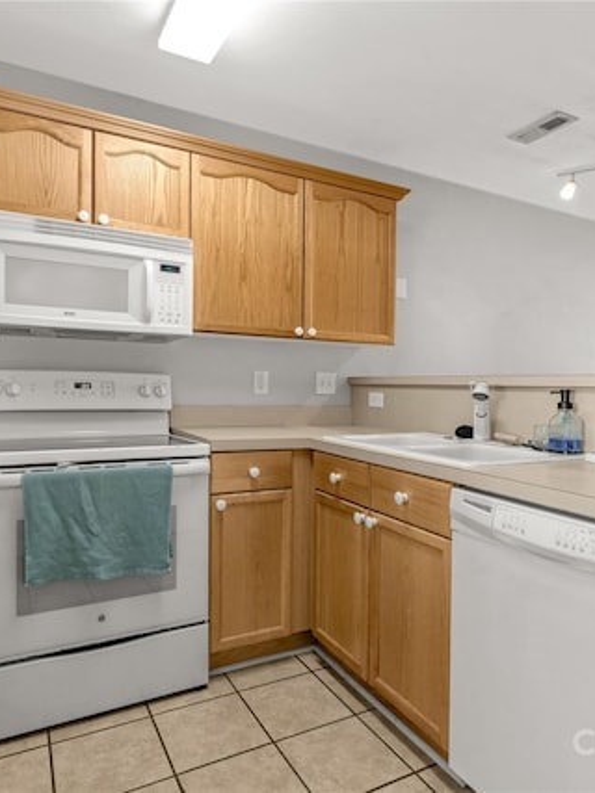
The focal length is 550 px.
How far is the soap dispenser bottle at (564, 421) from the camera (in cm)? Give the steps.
Endpoints: (565, 388), (565, 454)
True size ≈ 21.2 cm
Apparent size = 454 - 388 = 66 px
Depth = focal length * true size / apparent size = 550 * 21.2 / 66 = 176.7 cm
